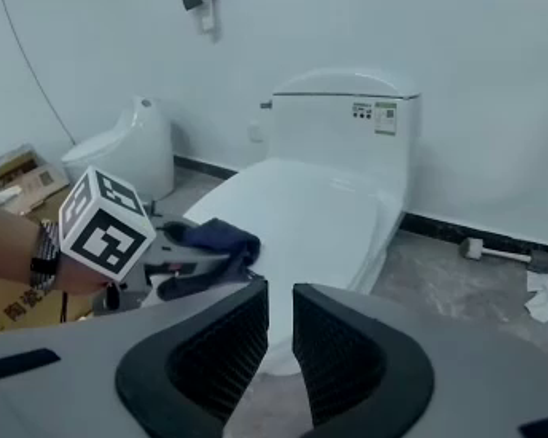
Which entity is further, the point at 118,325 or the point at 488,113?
the point at 488,113

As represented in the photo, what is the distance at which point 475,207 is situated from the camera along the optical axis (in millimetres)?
718

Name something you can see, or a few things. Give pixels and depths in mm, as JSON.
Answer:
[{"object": "cloth", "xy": [219, 238], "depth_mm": 312}, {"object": "lid", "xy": [303, 209], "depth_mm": 435}]

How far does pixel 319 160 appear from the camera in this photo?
60.5 centimetres

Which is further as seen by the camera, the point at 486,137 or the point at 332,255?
the point at 486,137

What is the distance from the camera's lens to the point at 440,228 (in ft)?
2.76

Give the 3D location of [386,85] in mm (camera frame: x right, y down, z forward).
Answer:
(240, -274, 423)

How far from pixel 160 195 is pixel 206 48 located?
878mm

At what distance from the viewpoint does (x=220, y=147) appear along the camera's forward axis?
4.363 ft

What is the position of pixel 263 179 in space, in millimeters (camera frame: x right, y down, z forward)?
(-23, -88, 530)

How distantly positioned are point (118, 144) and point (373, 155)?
46.55 inches

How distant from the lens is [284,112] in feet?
1.96

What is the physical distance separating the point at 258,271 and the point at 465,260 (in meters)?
0.85

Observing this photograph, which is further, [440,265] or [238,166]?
[238,166]

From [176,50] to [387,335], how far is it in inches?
58.78

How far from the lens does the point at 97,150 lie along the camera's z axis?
1020mm

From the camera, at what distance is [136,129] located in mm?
1087

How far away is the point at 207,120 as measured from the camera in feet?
4.11
